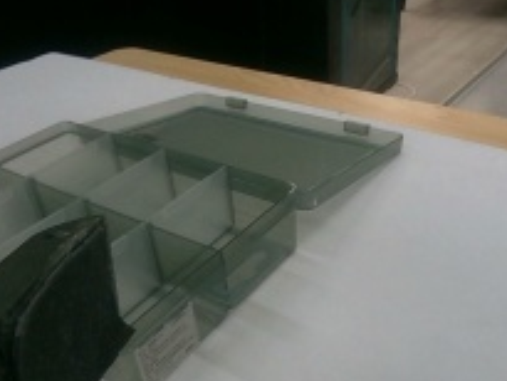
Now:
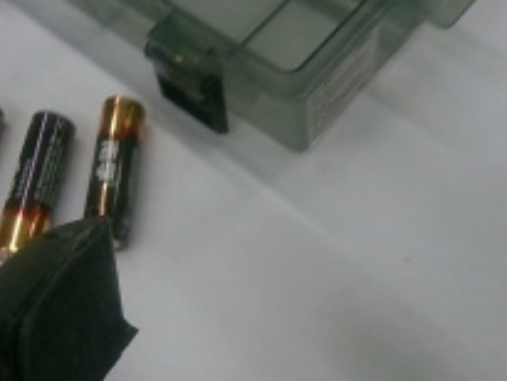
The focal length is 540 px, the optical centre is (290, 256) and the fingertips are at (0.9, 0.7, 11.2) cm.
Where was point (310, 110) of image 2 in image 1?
[140, 361]
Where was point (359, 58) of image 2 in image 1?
[180, 327]
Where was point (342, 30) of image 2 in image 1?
[160, 305]
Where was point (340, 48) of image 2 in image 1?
[160, 317]
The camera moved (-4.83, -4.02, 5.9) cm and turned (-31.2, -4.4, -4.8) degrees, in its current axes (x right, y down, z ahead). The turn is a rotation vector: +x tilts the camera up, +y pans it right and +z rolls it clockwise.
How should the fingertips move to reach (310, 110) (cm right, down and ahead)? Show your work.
Match in image 1: (140, 361)
Lens distortion: small
Without the rotation = (140, 361) rotated by (31.2, 4.4, 4.8) degrees = (183, 46)
Shift in x = 183 - 310 = -127 px
Pixels from centre = 183 - 290 = -107 px
Depth = (focal length × move right - pixels from centre × move ahead) / shift = (540 × (-4.83) - (-107) × 5.9) / (-127) = (-2608.2 - (-631.3)) / (-127) = -1976.9 / (-127) = 15.6 cm
Right of the camera = (x - centre x) × depth / focal length = (310 - 290) × 15.6 / 540 = 0.6 cm
Down from the camera = (y - centre y) × depth / focal length = (110 - 256) × 15.6 / 540 = -4.2 cm
From the fingertips = (right, down, depth) - fingertips = (0.6, -4.2, 15.6) - (0.9, 0.7, 11.2) = (-0.3, -4.9, 4.4) cm
Is that point where the fingertips would close? no
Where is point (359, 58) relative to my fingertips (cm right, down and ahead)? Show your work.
Match in image 1: (180, 327)
Lens distortion: small
Without the rotation = (180, 327) rotated by (31.2, 4.4, 4.8) degrees = (223, 11)
Shift in x = 223 - 359 = -136 px
Pixels from centre = 223 - 290 = -67 px
Depth = (focal length × move right - pixels from centre × move ahead) / shift = (540 × (-4.83) - (-67) × 5.9) / (-136) = (-2608.2 - (-395.3)) / (-136) = -2212.9 / (-136) = 16.3 cm
Right of the camera = (x - centre x) × depth / focal length = (359 - 290) × 16.3 / 540 = 2.1 cm
Down from the camera = (y - centre y) × depth / focal length = (58 - 256) × 16.3 / 540 = -6.0 cm
From the fingertips = (right, down, depth) - fingertips = (2.1, -6.0, 16.3) - (0.9, 0.7, 11.2) = (1.2, -6.7, 5.1) cm
Is that point where the fingertips would close? no
